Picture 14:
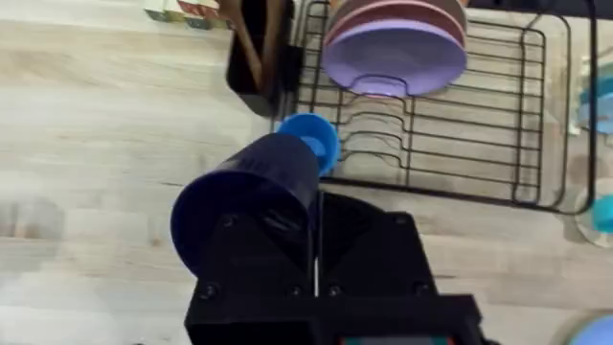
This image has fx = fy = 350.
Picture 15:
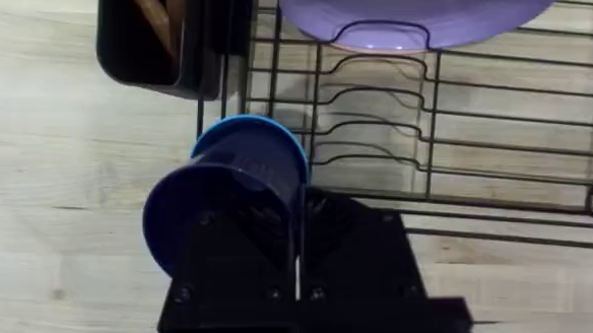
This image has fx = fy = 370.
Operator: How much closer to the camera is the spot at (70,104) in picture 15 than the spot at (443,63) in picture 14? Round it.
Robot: 10 centimetres
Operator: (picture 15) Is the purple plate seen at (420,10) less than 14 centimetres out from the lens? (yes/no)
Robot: no
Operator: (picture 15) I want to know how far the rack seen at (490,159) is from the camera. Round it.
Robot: around 36 centimetres
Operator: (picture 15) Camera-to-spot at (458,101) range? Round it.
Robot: around 36 centimetres
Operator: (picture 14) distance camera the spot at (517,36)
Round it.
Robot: around 55 centimetres
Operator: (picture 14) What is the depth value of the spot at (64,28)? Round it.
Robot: around 54 centimetres
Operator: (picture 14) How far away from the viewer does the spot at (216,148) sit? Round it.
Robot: around 52 centimetres
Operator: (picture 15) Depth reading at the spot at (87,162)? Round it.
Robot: around 35 centimetres
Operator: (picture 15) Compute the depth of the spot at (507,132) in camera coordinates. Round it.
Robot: around 36 centimetres
